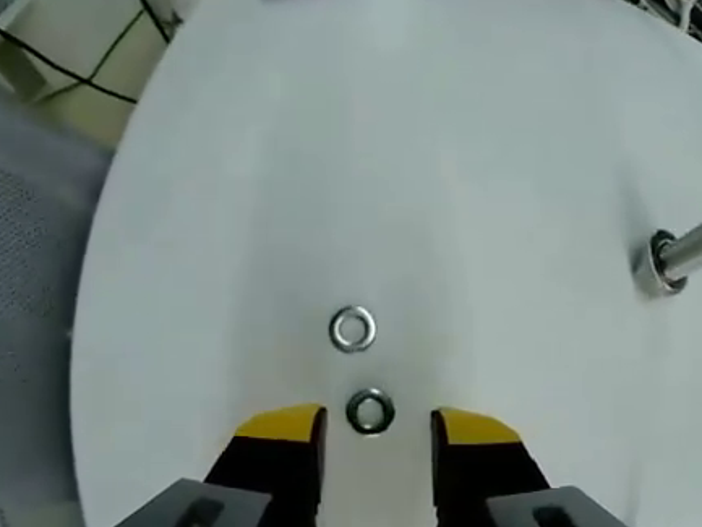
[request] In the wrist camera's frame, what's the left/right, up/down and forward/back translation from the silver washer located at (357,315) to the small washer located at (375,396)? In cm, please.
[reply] 0.7 right, 3.2 down, 1.1 back
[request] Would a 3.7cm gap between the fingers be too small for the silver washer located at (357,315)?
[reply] no
